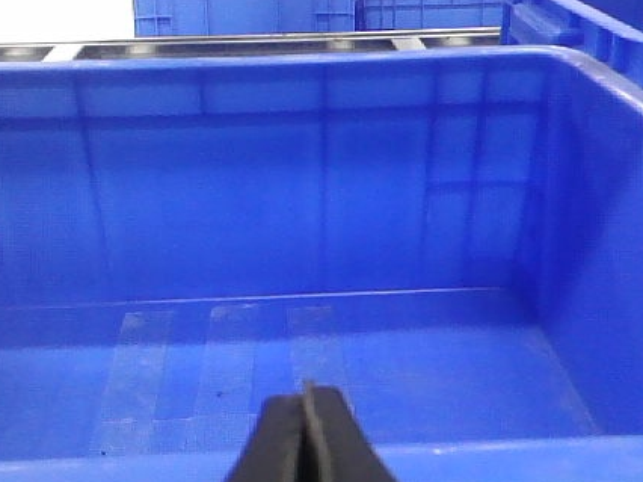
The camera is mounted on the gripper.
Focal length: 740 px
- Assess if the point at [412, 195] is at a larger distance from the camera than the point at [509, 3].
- No
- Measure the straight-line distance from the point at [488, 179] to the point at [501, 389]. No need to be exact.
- Around 5 in.
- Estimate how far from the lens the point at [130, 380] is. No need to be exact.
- I'd estimate 16 in.
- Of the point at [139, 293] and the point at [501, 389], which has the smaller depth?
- Should be the point at [501, 389].
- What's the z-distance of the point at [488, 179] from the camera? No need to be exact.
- Its depth is about 18 in.
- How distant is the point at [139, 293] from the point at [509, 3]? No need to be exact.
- I'd say 17 in.
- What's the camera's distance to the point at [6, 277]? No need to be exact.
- It's 18 in away.
